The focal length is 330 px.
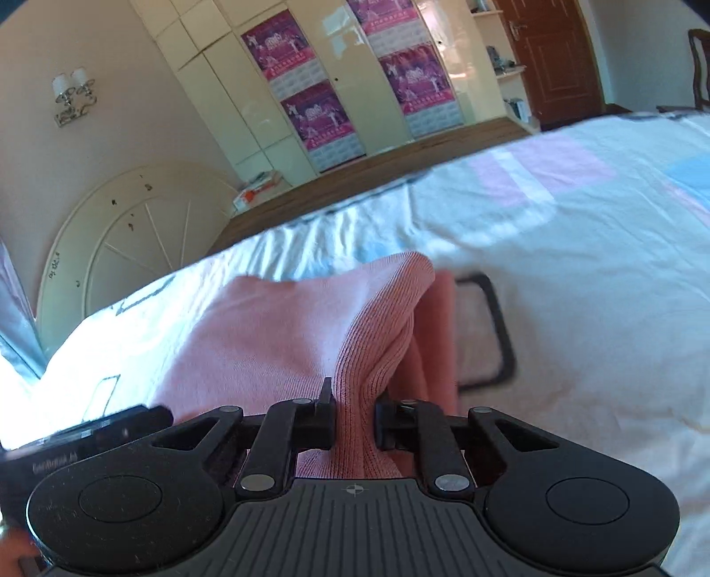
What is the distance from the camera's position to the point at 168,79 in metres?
1.761

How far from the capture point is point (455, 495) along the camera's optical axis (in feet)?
0.178

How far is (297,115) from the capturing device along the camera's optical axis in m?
2.107

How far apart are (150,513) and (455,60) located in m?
2.522

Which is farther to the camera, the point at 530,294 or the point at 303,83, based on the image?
the point at 303,83

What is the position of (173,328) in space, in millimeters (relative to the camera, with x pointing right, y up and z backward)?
(-292, -33, -470)

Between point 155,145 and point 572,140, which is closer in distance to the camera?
point 572,140

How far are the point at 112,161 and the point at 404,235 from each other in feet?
5.954

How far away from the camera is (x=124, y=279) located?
1.298 metres

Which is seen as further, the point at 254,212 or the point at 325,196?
the point at 254,212

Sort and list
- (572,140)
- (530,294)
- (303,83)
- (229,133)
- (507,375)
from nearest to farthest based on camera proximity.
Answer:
(507,375) → (530,294) → (572,140) → (303,83) → (229,133)

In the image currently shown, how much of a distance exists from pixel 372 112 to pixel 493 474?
2448mm

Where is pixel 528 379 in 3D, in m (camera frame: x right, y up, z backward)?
(0.106, -0.044, -0.182)

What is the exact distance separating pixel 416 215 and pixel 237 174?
8.320ft

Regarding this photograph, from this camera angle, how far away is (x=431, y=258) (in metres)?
0.305

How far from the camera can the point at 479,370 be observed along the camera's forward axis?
0.204 metres

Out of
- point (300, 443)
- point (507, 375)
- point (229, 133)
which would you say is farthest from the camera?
point (229, 133)

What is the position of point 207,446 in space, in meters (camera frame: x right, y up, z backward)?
(-0.035, -0.032, -0.067)

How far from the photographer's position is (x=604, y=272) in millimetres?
199

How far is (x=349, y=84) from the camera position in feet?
6.317

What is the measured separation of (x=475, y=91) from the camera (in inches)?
73.51

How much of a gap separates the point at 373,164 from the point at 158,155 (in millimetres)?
1341

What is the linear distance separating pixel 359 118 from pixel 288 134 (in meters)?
0.543
